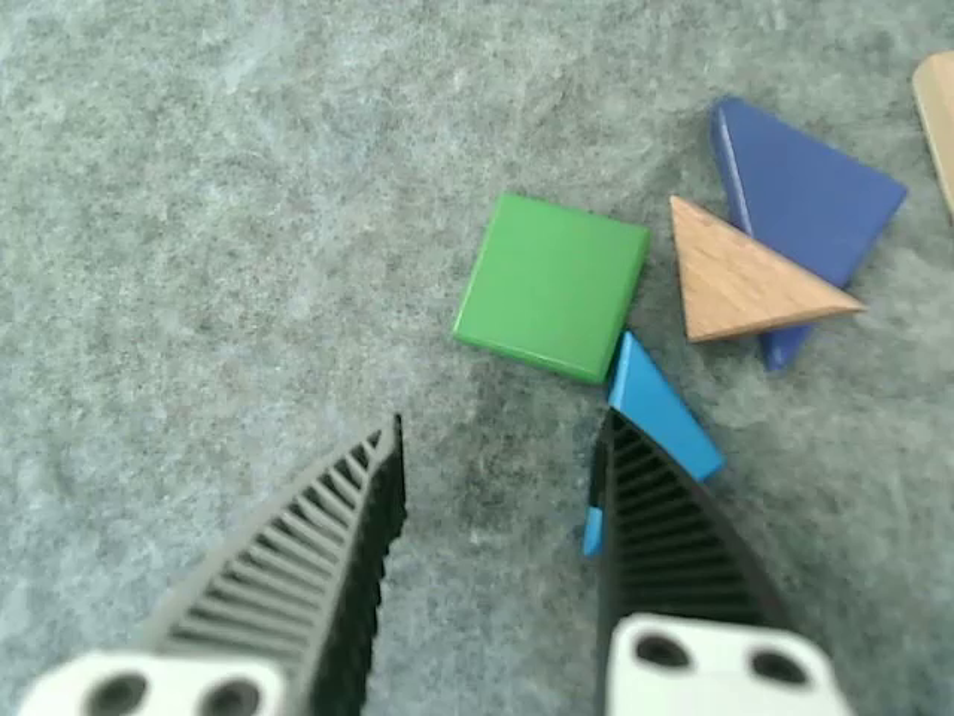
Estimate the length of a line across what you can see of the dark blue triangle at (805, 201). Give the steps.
Physical size ≈ 3.5 cm
Edges: (716, 154), (876, 238)
Size in the image = √((876 - 716)² + (238 - 154)²) = 181 px
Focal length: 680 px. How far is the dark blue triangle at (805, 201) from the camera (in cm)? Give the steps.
Distance from the camera = focal length × physical size / size in the image = 680 × 3.5 / 181 = 13.1 cm
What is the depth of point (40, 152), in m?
0.161
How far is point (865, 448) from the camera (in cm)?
13.5
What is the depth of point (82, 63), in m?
0.165
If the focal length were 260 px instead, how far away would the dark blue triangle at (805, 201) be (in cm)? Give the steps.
Distance from the camera = focal length × physical size / size in the image = 260 × 3.5 / 181 = 5.0 cm
